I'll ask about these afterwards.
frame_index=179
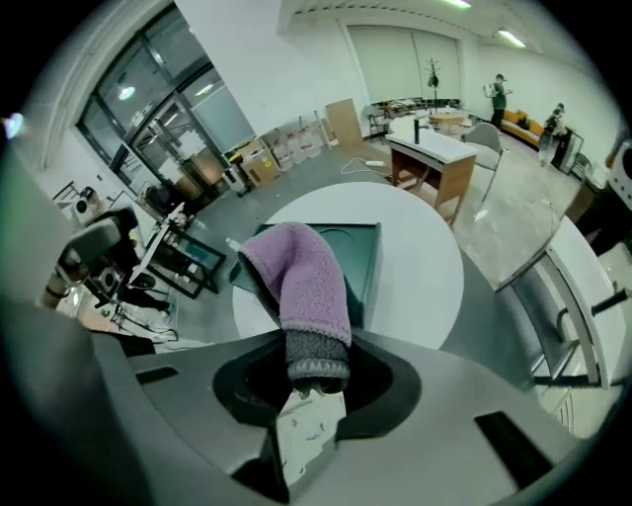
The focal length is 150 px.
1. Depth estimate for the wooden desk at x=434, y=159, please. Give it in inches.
The range from the camera to the wooden desk at x=434, y=159 is 27.5 in.
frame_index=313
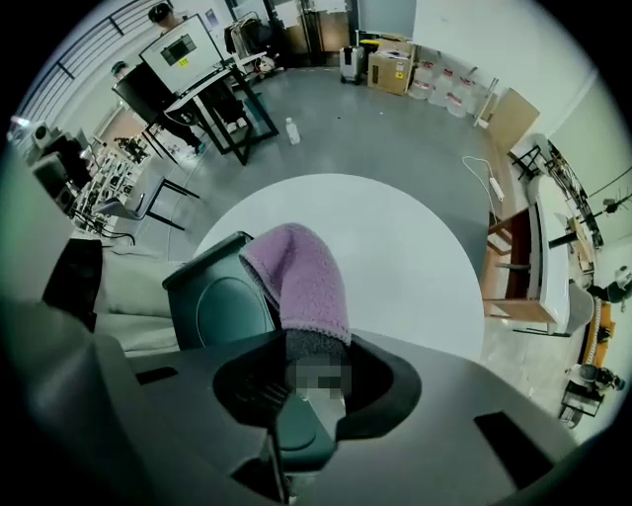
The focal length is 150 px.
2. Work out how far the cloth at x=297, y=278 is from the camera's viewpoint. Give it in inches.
The distance from the camera to the cloth at x=297, y=278 comes out to 3.7 in.
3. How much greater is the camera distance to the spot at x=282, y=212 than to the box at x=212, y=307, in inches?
The additional distance from the camera to the spot at x=282, y=212, beyond the box at x=212, y=307, is 3.9 in.
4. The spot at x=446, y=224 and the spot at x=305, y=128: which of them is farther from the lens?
When the spot at x=446, y=224 and the spot at x=305, y=128 are compared by camera distance, the farther is the spot at x=305, y=128.
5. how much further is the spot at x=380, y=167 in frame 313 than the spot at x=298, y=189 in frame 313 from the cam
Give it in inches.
From the viewpoint, the spot at x=380, y=167 in frame 313 is farther than the spot at x=298, y=189 in frame 313 by approximately 29.6 in.
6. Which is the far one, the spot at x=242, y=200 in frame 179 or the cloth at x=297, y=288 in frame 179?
In terms of distance to the camera, between the spot at x=242, y=200 in frame 179 and the cloth at x=297, y=288 in frame 179 the larger belongs to the spot at x=242, y=200 in frame 179.
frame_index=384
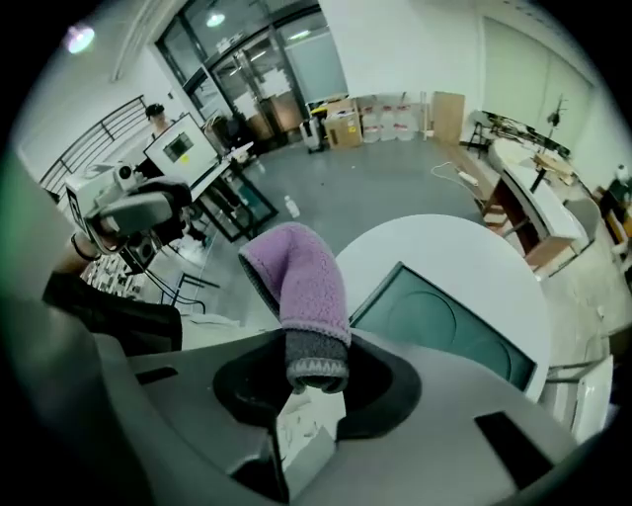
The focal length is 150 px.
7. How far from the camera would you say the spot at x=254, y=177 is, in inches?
Relative to the camera, the spot at x=254, y=177 sits at a depth of 98.2 in.
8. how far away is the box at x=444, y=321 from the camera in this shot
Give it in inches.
The z-distance from the camera to the box at x=444, y=321 is 5.4 in.
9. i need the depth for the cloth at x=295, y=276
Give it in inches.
The range from the camera to the cloth at x=295, y=276 is 3.7 in.
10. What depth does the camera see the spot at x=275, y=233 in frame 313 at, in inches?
The distance between the lens and the spot at x=275, y=233 in frame 313 is 4.3 in.
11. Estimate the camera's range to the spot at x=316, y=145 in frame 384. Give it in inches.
Seen from the camera, the spot at x=316, y=145 in frame 384 lies at a depth of 84.8 in.
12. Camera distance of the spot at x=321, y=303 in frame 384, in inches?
The spot at x=321, y=303 in frame 384 lies at roughly 3.2 in from the camera.
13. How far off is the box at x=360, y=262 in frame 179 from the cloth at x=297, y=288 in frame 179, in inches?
The box at x=360, y=262 in frame 179 lies at a distance from the cloth at x=297, y=288 in frame 179 of about 4.8 in.
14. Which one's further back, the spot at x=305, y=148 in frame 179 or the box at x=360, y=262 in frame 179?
As for the spot at x=305, y=148 in frame 179 and the box at x=360, y=262 in frame 179, the farther away is the spot at x=305, y=148 in frame 179.
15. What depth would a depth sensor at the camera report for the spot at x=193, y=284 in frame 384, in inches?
The spot at x=193, y=284 in frame 384 is at a depth of 50.9 in.
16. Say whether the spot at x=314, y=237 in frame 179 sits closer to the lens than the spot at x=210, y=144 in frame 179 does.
Yes.
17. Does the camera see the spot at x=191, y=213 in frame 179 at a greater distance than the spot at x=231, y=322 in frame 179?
Yes.
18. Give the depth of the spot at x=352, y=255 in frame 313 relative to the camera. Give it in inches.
The spot at x=352, y=255 in frame 313 lies at roughly 7.7 in from the camera.
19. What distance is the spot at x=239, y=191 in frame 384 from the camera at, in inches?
Looking through the camera, the spot at x=239, y=191 in frame 384 is about 67.1 in away.
